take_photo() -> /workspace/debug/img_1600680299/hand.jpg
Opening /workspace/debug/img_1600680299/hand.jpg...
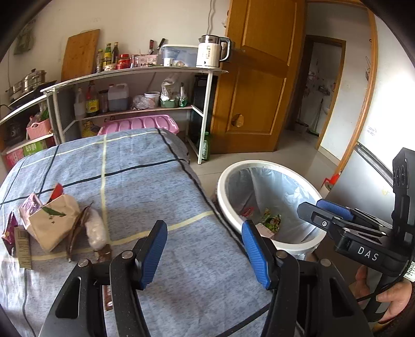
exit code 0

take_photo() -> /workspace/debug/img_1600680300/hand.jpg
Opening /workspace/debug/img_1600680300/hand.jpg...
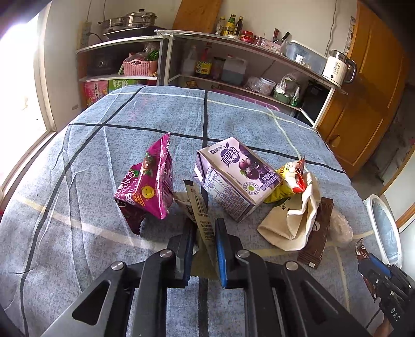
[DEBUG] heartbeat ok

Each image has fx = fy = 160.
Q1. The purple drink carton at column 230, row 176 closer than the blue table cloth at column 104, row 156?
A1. yes

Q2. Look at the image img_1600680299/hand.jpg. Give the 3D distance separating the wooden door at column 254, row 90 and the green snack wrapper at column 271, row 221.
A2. approximately 116.9 centimetres

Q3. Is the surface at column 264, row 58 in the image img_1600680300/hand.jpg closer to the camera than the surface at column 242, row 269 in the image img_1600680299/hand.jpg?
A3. no

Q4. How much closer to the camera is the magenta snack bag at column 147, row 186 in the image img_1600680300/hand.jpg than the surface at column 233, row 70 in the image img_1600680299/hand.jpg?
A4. 87.5 centimetres

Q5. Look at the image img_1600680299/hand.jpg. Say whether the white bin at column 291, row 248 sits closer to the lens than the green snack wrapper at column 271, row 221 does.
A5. yes

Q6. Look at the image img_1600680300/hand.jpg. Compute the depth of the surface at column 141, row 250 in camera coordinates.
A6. approximately 11.0 centimetres

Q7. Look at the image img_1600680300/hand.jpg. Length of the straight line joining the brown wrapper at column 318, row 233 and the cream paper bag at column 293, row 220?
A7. approximately 4.5 centimetres

